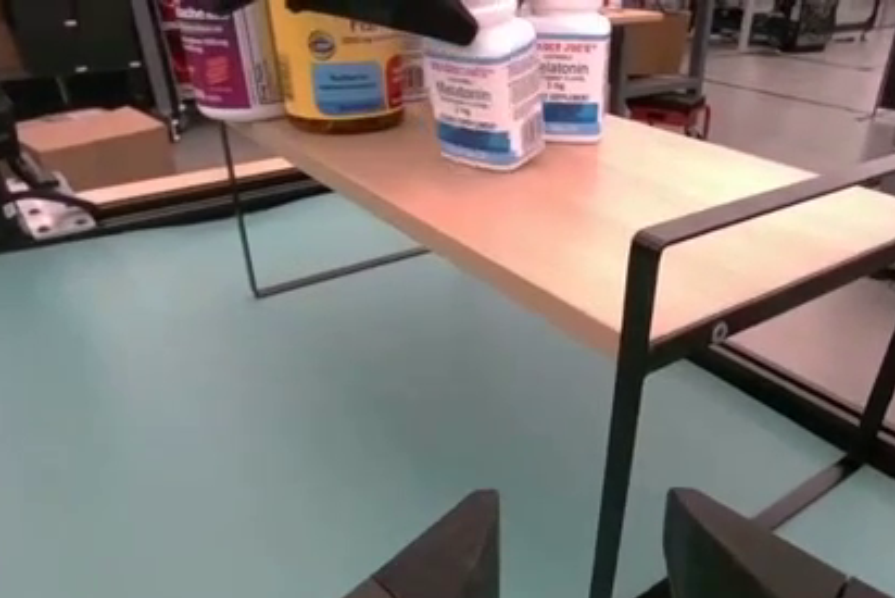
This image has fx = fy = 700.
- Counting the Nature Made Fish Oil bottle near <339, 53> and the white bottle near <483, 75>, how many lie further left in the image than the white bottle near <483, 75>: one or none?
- One
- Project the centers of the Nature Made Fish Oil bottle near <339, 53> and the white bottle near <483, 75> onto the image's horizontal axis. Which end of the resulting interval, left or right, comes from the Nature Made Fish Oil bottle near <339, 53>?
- Left
